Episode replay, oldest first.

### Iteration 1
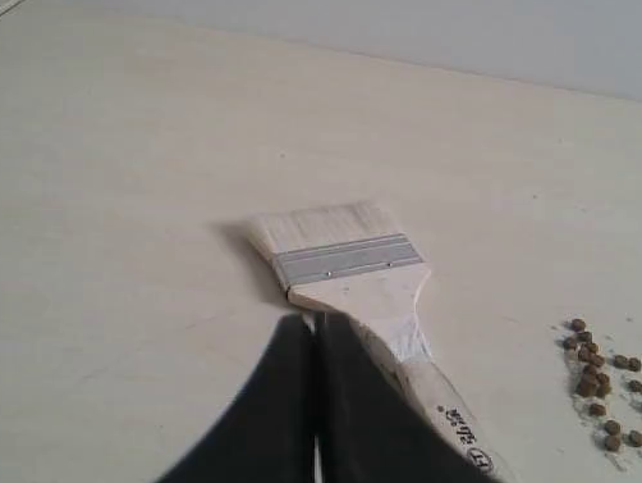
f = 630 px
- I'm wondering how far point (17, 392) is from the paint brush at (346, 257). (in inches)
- 7.8 inches
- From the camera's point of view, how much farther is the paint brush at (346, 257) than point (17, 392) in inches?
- 4.1 inches
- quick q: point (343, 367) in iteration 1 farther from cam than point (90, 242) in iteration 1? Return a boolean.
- false

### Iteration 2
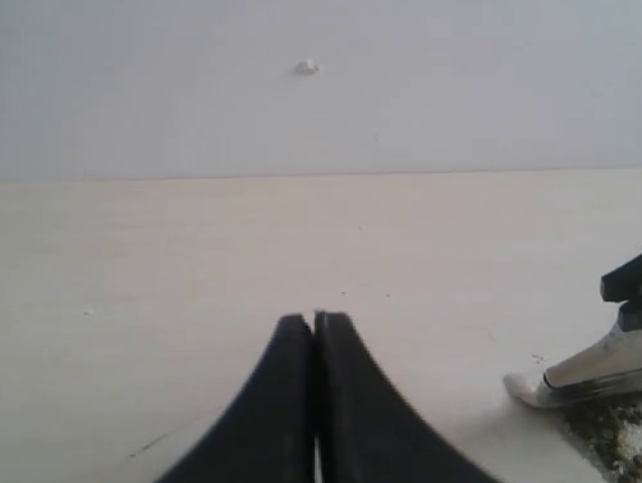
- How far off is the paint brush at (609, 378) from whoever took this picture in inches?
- 16.5 inches
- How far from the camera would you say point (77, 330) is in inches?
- 18.1 inches
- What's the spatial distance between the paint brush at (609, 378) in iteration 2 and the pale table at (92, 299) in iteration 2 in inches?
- 14.6 inches
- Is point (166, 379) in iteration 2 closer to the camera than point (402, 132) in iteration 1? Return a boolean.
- true
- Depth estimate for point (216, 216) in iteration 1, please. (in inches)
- 16.6 inches
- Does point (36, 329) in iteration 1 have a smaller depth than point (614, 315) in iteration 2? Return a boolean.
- true
